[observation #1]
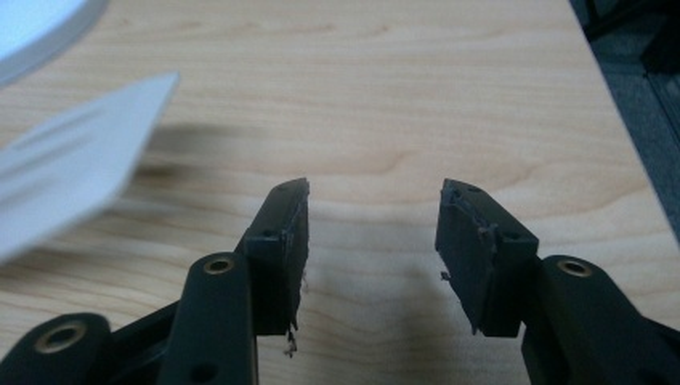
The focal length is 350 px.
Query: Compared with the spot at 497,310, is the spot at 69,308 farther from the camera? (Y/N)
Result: Y
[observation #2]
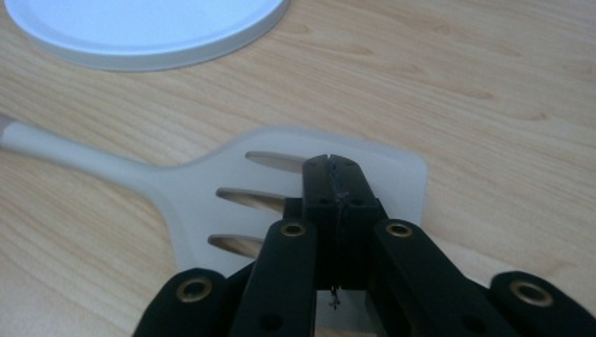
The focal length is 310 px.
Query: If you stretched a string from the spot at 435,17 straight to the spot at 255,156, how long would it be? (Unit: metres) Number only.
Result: 0.195
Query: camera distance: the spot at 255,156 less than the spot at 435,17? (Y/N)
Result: Y
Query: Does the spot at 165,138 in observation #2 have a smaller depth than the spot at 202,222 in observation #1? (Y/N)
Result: N
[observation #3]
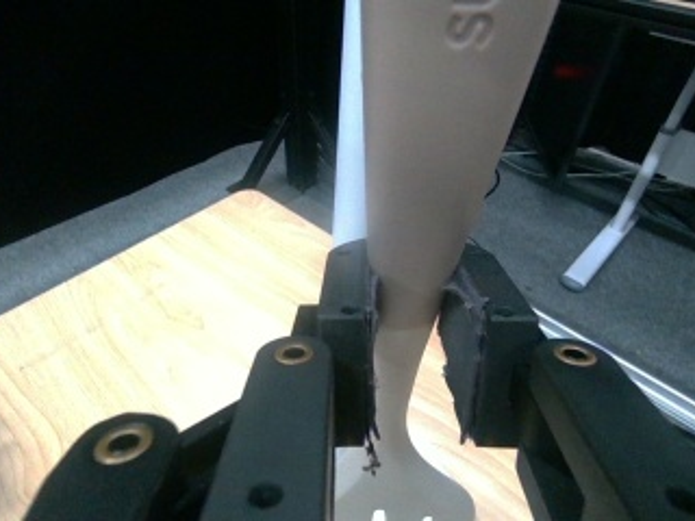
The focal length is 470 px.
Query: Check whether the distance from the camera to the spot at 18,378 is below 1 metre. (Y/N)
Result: Y
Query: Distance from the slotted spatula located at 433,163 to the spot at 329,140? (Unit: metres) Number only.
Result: 1.490
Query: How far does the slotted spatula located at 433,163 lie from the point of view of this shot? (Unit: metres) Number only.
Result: 0.066
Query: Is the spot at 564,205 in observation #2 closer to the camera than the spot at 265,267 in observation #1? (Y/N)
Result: N
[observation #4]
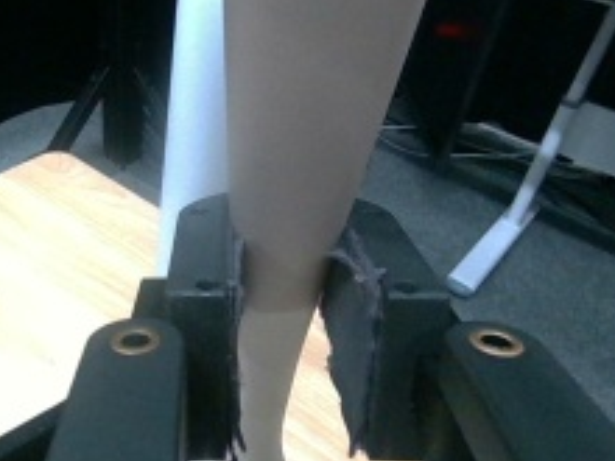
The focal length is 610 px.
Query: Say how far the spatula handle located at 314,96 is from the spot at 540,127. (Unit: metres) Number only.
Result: 1.982
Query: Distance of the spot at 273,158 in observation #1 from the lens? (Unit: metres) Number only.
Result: 0.151
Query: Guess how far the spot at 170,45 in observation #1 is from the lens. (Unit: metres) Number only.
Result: 0.207
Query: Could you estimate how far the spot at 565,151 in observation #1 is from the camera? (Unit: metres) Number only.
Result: 0.145
